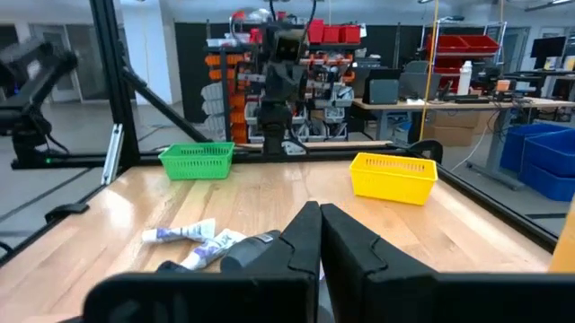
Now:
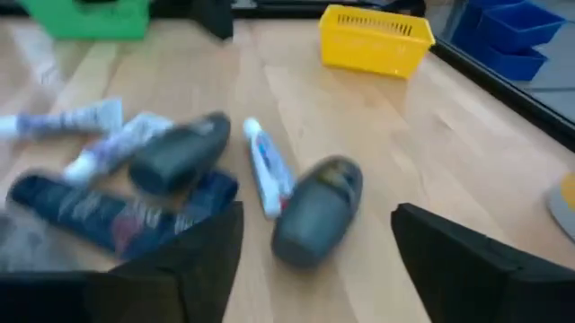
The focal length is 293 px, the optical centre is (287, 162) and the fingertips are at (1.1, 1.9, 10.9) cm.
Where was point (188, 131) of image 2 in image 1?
[257, 238]
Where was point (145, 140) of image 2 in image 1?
[228, 247]
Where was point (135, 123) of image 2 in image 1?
[221, 236]
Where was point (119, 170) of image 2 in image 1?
[212, 264]
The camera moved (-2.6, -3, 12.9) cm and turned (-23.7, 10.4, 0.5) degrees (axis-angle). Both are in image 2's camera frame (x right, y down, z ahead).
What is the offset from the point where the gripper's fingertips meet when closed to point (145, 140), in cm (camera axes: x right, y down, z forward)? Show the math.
Same point in image 1: (228, 247)
Lens distortion: small
Without the rotation = (228, 247) rotated by (23.7, -10.4, -0.5) degrees = (172, 125)
Disparity in x = 172 - 145 = 27 px
Pixels from centre = 172 - 287 = -115 px
Depth = (focal length * move right - pixels from centre * move ahead) / disparity = (293 * (-2.6) - (-115) * 12.9) / 27 = (-761.8 - (-1483.5)) / 27 = 721.7 / 27 = 26.7 cm
Right of the camera = (x - centre x) * depth / focal length = (145 - 287) * 26.7 / 293 = -12.9 cm
Down from the camera = (y - centre y) * depth / focal length = (140 - 162) * 26.7 / 293 = -2.0 cm
From the fingertips = (right, down, depth) - fingertips = (-12.9, -2.0, 26.7) - (1.1, 1.9, 10.9) = (-14.0, -3.9, 15.8) cm
Between the fingers? no
